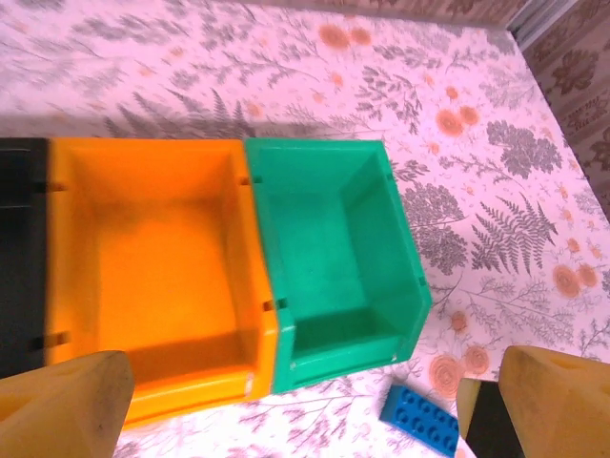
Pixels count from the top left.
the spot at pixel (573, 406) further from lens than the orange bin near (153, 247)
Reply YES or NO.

NO

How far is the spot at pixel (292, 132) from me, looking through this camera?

about 38.7 cm

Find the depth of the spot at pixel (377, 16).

about 52.5 cm

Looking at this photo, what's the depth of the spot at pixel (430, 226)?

about 40.3 cm

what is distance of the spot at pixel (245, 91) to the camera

about 38.6 cm

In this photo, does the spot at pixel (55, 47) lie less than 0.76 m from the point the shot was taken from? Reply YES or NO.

YES

